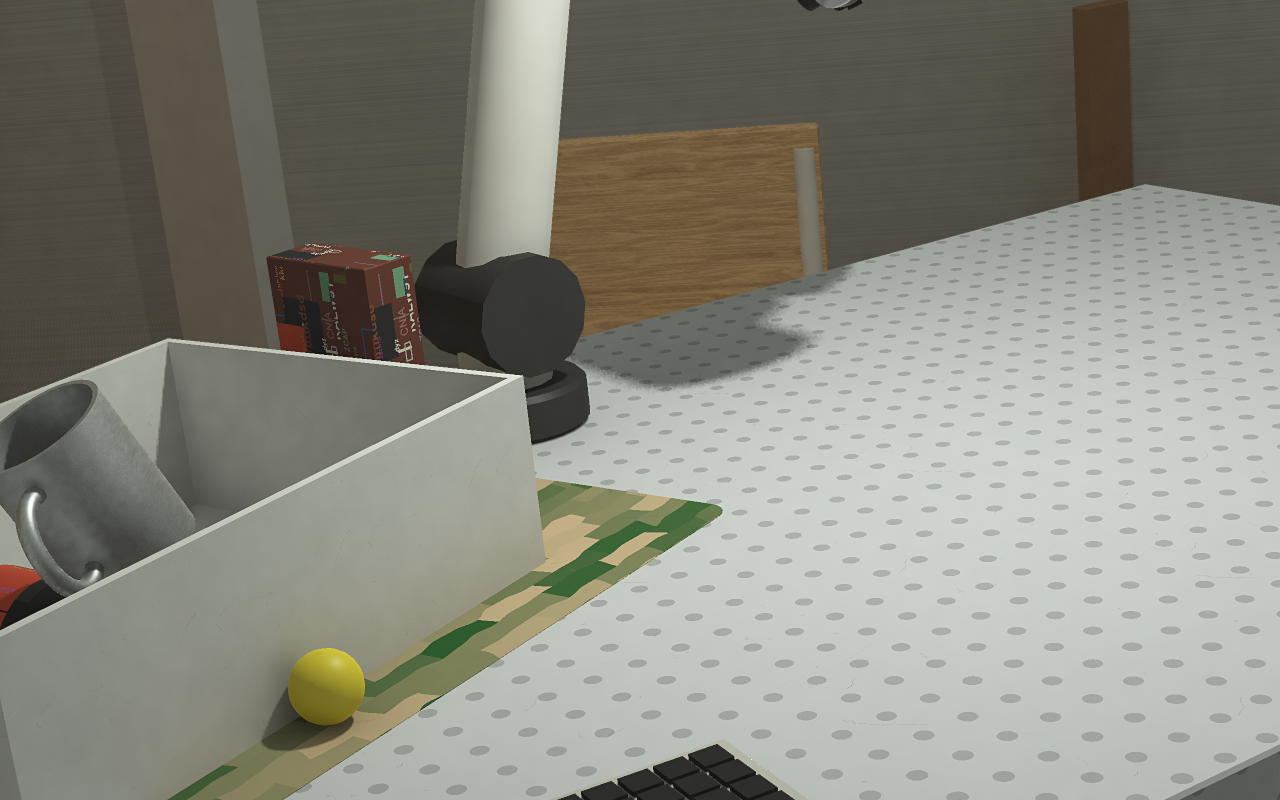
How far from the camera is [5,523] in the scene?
1.286 m

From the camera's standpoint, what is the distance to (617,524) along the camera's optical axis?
131.3 cm

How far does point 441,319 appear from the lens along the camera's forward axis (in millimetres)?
1487

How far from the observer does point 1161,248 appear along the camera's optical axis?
1825mm

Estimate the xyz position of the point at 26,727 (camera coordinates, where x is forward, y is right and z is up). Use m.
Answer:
(0.939, -0.279, -0.149)

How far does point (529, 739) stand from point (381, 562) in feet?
0.499

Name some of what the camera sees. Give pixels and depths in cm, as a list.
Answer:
- mug [83, 489]: 102.3 cm

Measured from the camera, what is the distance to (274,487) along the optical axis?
4.497 feet

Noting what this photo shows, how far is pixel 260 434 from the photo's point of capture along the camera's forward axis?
4.469 ft

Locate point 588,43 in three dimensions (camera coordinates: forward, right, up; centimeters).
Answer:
(425.8, -10.6, 73.5)

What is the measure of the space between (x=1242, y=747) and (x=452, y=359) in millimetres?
3646

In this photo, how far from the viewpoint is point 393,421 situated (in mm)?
1290

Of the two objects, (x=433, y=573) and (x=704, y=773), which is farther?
(x=433, y=573)

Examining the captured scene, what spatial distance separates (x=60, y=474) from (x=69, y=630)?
0.310 feet

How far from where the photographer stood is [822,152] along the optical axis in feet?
13.937

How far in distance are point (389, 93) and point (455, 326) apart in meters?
2.978

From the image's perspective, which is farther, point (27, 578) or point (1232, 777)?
point (27, 578)

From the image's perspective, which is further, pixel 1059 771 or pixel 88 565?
pixel 88 565
